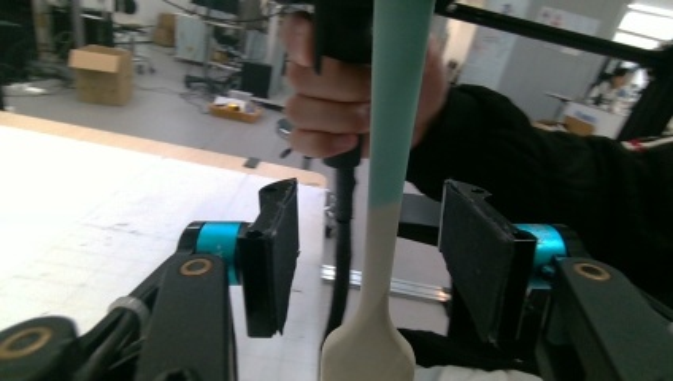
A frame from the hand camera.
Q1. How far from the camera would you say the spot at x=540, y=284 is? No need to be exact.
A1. approx. 3in

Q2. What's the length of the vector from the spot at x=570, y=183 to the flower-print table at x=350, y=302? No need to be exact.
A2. I can't answer that: there isn't a flower-print table in the photo.

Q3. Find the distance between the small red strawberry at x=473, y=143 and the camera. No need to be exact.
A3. I can't see the small red strawberry here.

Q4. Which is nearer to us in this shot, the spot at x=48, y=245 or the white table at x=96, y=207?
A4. the spot at x=48, y=245

